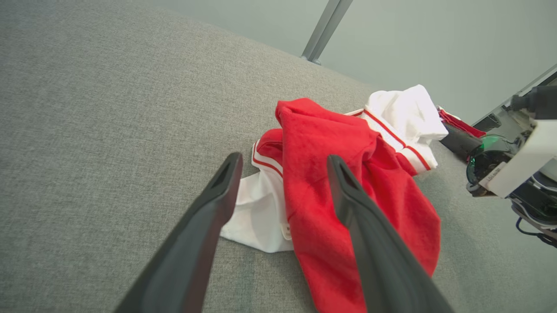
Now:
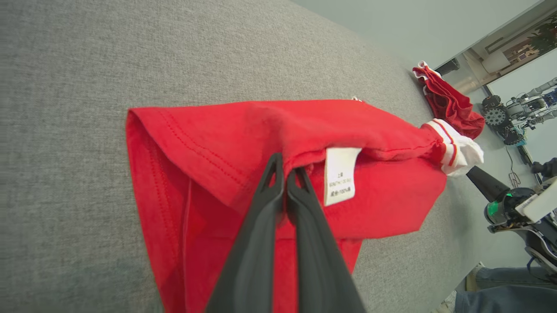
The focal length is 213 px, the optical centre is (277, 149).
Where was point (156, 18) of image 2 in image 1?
[222, 64]
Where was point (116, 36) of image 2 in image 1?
[199, 71]
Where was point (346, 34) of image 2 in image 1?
[361, 85]
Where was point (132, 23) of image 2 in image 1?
[208, 66]
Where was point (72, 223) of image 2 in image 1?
[159, 153]
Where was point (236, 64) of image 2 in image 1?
[268, 91]
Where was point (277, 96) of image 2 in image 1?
hidden
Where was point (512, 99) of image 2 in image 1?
out of view
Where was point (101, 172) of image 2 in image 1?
[180, 132]
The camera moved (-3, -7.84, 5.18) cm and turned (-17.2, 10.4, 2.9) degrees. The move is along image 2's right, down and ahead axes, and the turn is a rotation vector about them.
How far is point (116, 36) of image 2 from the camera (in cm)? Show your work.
Match in image 1: (199, 71)
Lens distortion: too large to triangulate
Depth ~ 14.5 cm
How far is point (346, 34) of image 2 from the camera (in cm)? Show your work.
Match in image 1: (361, 85)
Lens distortion: small
Without the rotation = (361, 85) rotated by (17.2, -10.4, -2.9) degrees = (322, 8)
Disparity in y = 8 - 34 = -26 px
Pixels from centre = 8 - 149 = -141 px
Depth = (focal length * move down - pixels from centre * move ahead) / disparity = (213 * (-7.84) - (-141) * 5.18) / (-26) = (-1669.92 - (-730.38)) / (-26) = -939.54 / (-26) = 36.1 cm
